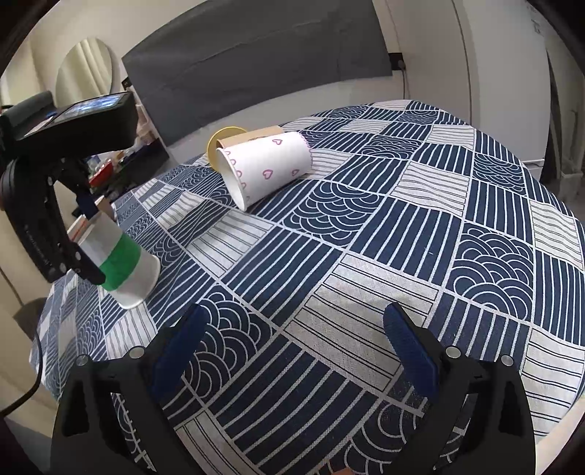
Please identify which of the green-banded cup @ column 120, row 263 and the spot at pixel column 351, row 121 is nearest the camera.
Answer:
green-banded cup @ column 120, row 263
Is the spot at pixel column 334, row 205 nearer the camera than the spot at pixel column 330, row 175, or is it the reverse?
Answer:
spot at pixel column 334, row 205
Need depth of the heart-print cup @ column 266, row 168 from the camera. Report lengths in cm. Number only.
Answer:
20.9
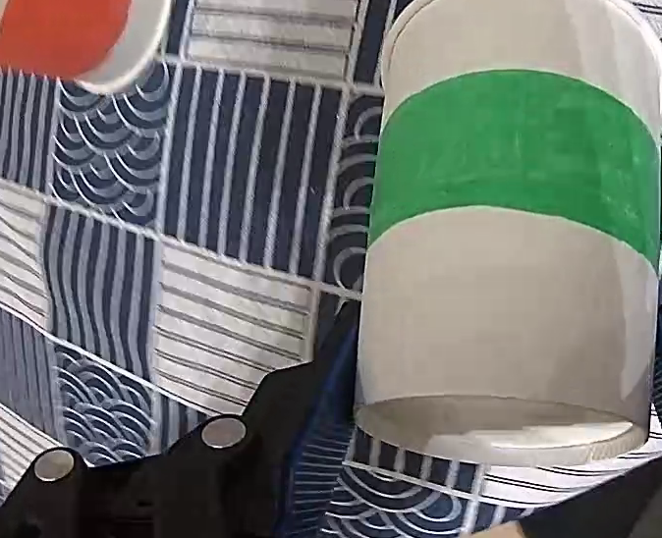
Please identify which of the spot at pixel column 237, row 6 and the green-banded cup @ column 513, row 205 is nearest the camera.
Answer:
green-banded cup @ column 513, row 205
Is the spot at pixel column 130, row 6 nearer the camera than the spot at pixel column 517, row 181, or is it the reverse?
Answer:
spot at pixel column 517, row 181
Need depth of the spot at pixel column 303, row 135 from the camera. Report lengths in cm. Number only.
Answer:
21.7
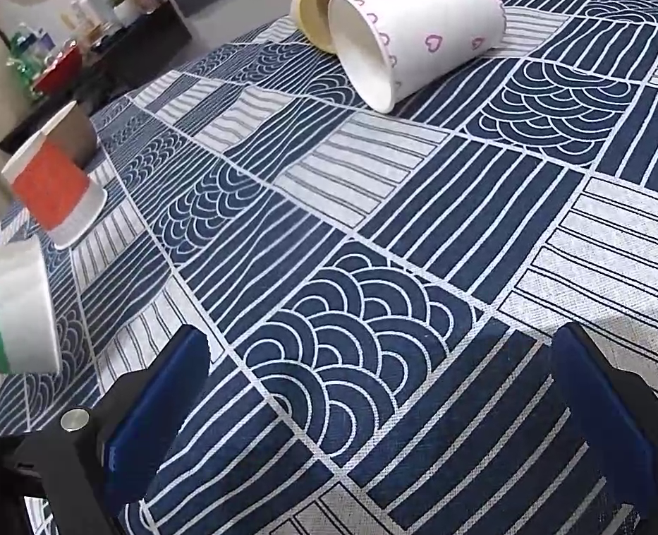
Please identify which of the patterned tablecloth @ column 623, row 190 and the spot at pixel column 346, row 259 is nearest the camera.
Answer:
patterned tablecloth @ column 623, row 190
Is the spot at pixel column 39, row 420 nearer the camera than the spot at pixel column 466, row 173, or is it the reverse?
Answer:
spot at pixel column 466, row 173
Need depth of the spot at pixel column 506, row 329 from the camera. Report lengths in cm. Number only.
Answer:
13.3
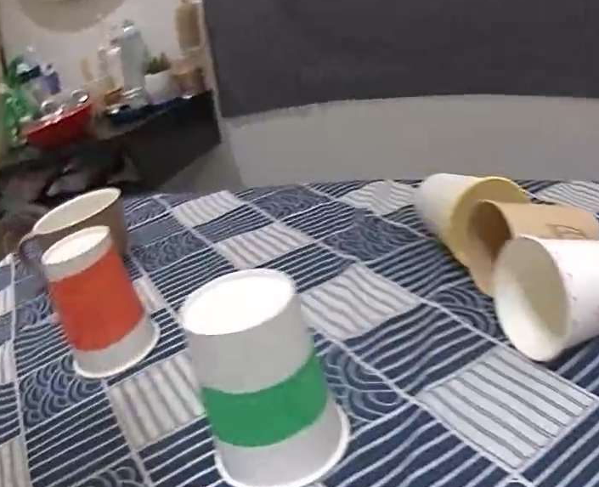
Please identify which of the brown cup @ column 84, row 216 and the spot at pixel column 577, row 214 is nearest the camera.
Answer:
spot at pixel column 577, row 214
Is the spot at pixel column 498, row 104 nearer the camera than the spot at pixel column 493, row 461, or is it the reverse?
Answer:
spot at pixel column 493, row 461
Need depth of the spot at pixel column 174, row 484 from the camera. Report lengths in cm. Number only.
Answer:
25.4
